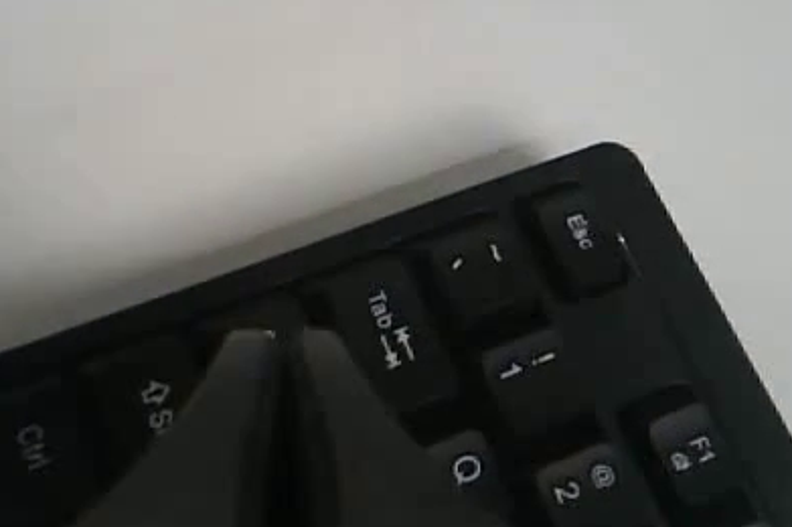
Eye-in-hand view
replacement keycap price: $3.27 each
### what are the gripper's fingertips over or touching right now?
a key on the black keyboard

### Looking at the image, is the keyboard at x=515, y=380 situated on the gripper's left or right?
Right.

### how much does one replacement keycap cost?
$3.27

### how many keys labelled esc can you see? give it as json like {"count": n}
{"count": 1}

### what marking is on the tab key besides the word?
two white arrows pointing opposite ways

